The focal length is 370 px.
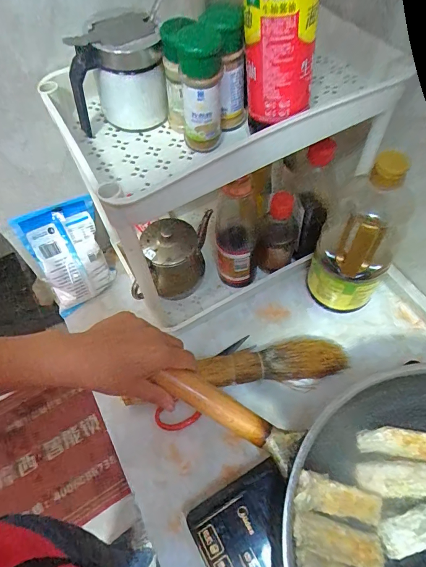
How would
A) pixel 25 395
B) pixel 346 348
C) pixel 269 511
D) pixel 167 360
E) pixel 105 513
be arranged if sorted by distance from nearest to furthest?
pixel 167 360 → pixel 269 511 → pixel 346 348 → pixel 105 513 → pixel 25 395

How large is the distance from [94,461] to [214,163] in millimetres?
1116

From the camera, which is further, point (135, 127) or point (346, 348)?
point (346, 348)

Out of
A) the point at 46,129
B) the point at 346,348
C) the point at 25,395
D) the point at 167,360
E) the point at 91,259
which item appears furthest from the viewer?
the point at 25,395

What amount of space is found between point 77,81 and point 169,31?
0.346ft

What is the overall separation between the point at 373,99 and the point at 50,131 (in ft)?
1.231

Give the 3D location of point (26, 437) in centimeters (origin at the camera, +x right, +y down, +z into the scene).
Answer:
(-61.0, 50.5, 120.4)

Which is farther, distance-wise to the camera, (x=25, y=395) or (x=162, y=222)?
(x=25, y=395)

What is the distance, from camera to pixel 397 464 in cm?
40.1

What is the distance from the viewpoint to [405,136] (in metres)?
0.433

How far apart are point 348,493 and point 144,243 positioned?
38.7 centimetres

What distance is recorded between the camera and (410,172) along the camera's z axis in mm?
448

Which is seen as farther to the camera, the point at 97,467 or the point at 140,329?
the point at 97,467

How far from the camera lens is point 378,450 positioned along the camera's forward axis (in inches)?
15.92

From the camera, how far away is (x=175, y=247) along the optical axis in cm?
51.1

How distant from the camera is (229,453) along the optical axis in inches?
18.71

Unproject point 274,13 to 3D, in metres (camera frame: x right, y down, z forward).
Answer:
(0.047, -0.206, 0.280)

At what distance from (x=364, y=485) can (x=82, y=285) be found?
0.459 metres

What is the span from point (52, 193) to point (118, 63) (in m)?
0.244

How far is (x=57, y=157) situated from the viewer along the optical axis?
490mm

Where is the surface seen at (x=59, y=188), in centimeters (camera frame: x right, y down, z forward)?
(-22.2, -13.8, 52.9)

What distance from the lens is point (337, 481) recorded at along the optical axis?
0.372 metres

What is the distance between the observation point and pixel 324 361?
494mm
